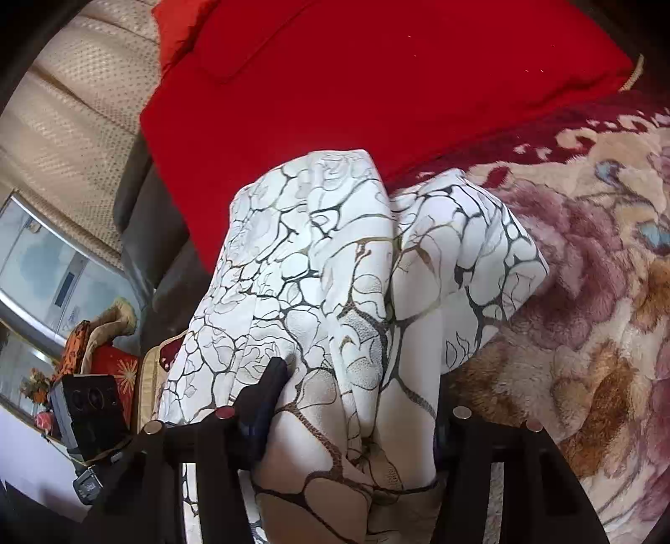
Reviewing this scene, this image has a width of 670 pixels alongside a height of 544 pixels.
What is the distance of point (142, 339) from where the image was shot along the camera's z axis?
736 mm

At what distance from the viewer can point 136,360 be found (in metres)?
0.674

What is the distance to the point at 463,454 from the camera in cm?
5.6

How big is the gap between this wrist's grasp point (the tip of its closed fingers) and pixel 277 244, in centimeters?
7.9

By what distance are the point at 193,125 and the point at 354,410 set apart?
53.6 cm

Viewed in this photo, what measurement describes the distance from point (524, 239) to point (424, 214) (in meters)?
0.056

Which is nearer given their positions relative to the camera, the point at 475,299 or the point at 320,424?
the point at 320,424

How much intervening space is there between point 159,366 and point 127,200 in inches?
21.34

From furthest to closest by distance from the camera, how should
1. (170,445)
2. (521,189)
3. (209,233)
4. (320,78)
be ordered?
(209,233) → (320,78) → (521,189) → (170,445)

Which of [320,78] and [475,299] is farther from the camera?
[320,78]

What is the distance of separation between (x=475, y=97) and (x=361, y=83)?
14.3cm

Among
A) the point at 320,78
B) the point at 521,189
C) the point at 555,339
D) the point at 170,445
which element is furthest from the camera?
the point at 320,78

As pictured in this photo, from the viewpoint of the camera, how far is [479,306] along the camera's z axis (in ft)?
0.354

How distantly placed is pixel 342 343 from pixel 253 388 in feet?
0.125

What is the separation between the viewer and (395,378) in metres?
0.080

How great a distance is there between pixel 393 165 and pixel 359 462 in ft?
1.035

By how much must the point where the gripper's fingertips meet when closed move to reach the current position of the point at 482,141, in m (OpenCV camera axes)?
(0.155, -0.203, 0.083)

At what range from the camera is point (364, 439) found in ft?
0.259

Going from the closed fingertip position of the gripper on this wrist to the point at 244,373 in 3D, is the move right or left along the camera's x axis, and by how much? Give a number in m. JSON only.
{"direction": "left", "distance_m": 0.049}

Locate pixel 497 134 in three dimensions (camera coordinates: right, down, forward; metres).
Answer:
(0.173, -0.174, 0.201)

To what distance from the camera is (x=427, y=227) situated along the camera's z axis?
101 millimetres

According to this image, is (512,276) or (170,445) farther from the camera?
(512,276)

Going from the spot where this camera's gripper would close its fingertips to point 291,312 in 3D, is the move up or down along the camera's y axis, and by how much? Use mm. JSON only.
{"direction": "up", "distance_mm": 27}

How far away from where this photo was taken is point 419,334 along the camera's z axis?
84 mm

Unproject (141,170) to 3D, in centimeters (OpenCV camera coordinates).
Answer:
(-52.8, -32.9, 47.6)

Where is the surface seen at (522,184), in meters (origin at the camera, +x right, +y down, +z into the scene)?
(0.146, -0.087, 0.153)

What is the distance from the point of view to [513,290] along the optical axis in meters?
0.108
